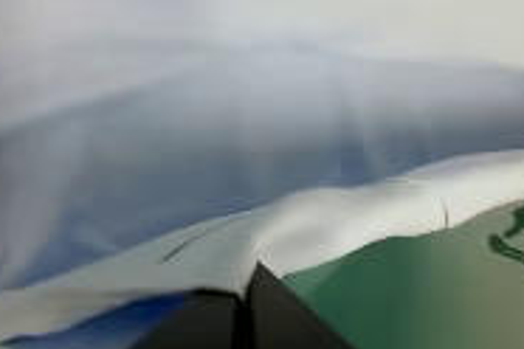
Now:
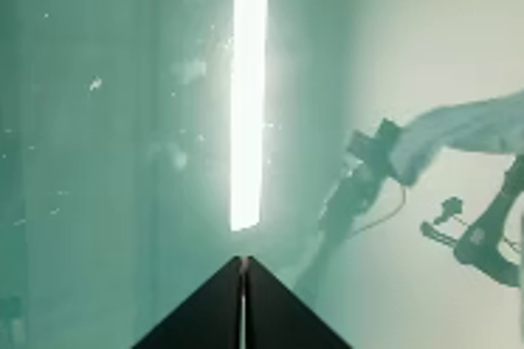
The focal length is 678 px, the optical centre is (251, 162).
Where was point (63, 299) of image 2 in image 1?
out of view
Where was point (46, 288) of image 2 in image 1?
out of view
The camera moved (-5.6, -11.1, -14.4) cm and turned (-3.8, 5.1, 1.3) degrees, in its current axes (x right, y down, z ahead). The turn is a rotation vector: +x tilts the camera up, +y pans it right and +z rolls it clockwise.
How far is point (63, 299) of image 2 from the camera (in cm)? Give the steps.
Same point in image 1: out of view, so can't triangulate
Depth by eye ≈ 38.5 cm
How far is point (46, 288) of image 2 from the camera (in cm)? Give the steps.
Same point in image 1: out of view, so can't triangulate
Depth by eye ≈ 37.6 cm
